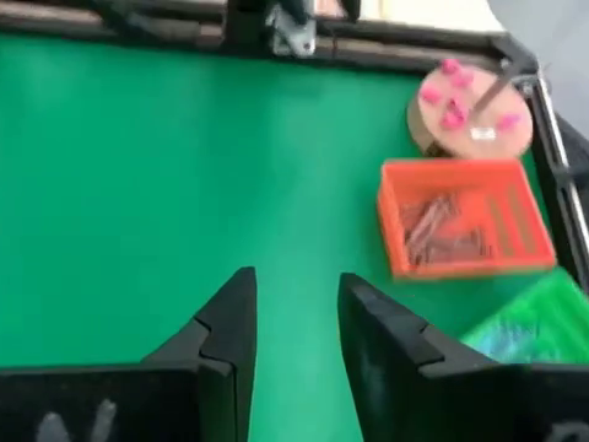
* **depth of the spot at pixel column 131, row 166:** 42.0 cm
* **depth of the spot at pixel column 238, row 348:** 6.5 cm
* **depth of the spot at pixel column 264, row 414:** 34.2 cm
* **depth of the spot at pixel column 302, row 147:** 46.9 cm
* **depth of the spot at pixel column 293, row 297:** 39.3 cm
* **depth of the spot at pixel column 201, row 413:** 3.8 cm
